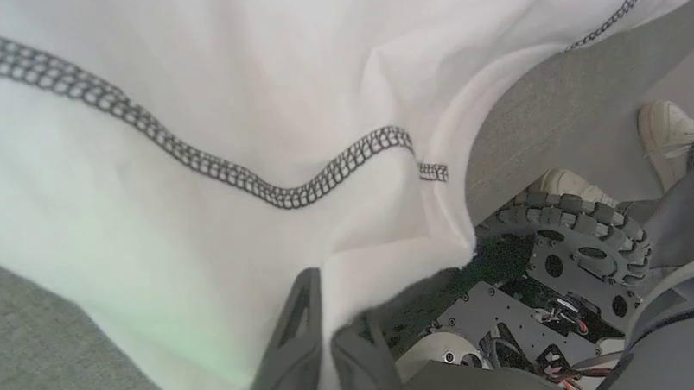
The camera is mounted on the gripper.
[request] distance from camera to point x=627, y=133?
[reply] Maybe 80.3 centimetres.
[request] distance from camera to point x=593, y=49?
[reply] Maybe 24.3 centimetres.
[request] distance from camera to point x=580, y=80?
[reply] Maybe 24.4 centimetres.
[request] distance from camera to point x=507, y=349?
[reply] Maybe 42.9 centimetres.
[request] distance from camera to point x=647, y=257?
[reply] Maybe 46.5 centimetres.
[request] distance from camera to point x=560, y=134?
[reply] Maybe 24.7 centimetres.
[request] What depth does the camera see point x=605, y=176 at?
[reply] 76.1 centimetres from the camera.
